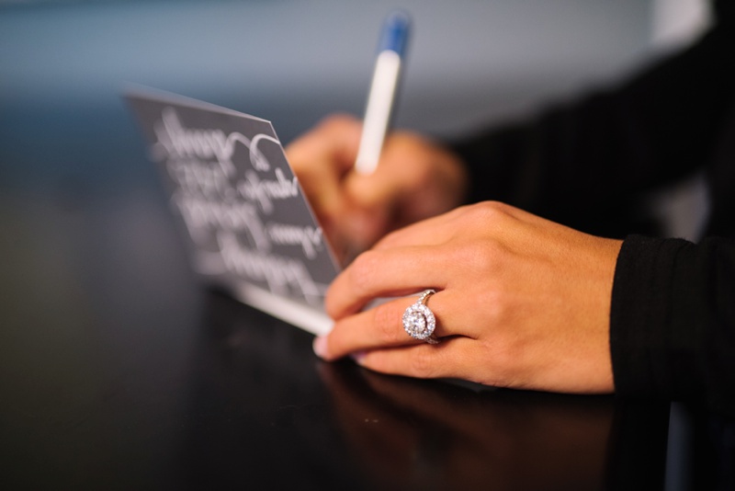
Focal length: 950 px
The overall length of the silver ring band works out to 1.8 centimeters.
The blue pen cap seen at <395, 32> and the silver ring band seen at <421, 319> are 26.4 centimeters apart.
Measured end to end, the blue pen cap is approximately 2.5 centimeters.
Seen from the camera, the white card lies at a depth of 44.7 centimeters.
